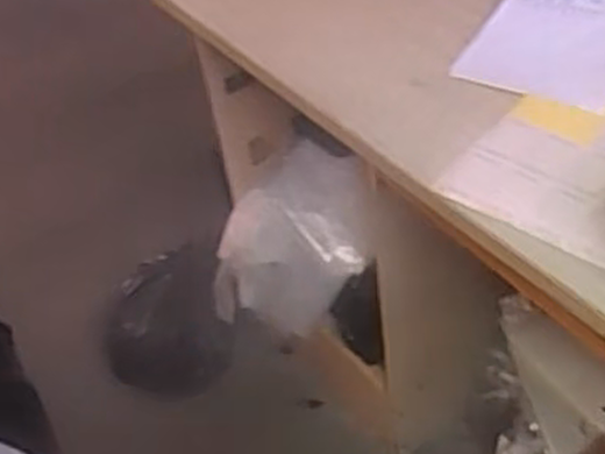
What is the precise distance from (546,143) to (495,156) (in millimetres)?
58

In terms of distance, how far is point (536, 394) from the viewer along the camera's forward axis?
49.91 inches

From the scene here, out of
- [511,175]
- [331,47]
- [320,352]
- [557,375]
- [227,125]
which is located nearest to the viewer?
[511,175]

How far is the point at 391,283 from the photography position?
1401 mm

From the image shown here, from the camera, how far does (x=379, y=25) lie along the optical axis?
1.11 meters

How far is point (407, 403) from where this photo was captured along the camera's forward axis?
4.766 ft

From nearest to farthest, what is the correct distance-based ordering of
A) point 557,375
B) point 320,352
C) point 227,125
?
1. point 557,375
2. point 227,125
3. point 320,352

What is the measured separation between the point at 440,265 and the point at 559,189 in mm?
526

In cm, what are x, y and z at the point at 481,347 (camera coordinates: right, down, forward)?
(28.1, 19.0, 141.2)

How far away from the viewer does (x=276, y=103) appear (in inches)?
53.25

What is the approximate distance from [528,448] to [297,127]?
579 millimetres

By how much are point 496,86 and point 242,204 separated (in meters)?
0.53

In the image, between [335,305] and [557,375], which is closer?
[557,375]

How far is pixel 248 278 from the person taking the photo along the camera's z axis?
58.76 inches

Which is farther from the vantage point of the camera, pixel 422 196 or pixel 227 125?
pixel 227 125

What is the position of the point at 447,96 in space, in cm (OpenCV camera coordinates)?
(16.2, -14.6, 101.2)

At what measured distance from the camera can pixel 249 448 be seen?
1.55 metres

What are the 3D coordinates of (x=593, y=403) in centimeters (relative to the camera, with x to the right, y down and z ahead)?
(39.9, 24.2, 120.8)

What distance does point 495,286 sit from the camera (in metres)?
1.38

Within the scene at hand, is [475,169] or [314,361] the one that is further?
[314,361]

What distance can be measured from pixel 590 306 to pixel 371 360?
704 millimetres

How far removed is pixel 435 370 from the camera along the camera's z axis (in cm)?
143.6

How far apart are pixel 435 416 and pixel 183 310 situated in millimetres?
502
